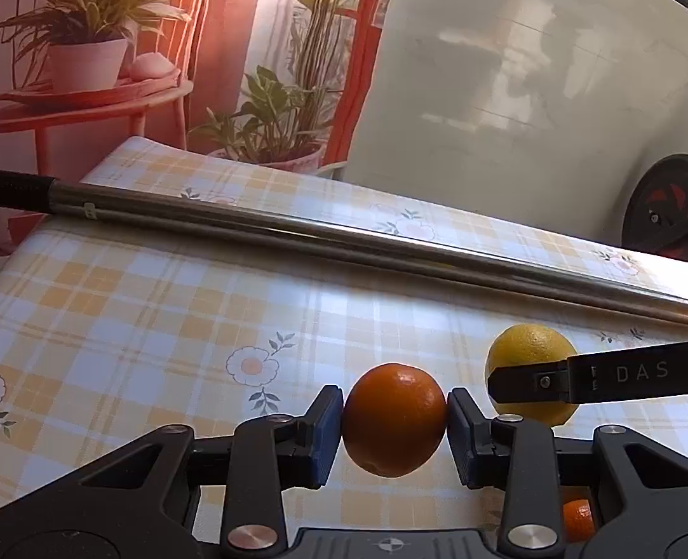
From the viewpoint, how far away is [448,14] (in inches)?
46.70

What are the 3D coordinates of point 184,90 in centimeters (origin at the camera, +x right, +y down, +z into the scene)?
(-30.4, -35.0, 80.7)

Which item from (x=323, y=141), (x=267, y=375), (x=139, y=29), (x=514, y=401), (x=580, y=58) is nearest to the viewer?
(x=514, y=401)

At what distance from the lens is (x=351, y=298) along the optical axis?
0.347 meters

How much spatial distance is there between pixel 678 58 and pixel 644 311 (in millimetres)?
1359

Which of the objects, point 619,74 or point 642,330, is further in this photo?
point 619,74

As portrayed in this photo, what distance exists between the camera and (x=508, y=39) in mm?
1224

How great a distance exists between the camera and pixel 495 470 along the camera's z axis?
0.323ft

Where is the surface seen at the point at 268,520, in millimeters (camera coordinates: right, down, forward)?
(-12, 36, 65)

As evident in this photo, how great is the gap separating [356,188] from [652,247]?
1.187 m

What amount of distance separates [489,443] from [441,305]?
0.854 feet

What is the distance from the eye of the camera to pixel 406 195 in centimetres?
154.8

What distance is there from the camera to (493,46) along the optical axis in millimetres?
1240

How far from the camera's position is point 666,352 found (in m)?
0.141

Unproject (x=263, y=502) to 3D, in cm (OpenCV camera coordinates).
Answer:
(-1.4, 3.5, 7.0)

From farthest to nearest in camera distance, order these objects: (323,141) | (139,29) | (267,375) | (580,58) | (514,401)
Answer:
(580,58) > (323,141) > (139,29) > (267,375) > (514,401)

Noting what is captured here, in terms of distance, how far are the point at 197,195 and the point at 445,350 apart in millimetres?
261

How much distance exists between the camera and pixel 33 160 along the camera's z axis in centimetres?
65.7

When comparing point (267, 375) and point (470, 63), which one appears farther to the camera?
point (470, 63)

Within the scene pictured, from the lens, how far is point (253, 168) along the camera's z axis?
49.6cm

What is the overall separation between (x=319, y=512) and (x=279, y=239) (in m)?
0.210

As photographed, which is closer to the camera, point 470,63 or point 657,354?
point 657,354

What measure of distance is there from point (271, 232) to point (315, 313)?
0.250 ft
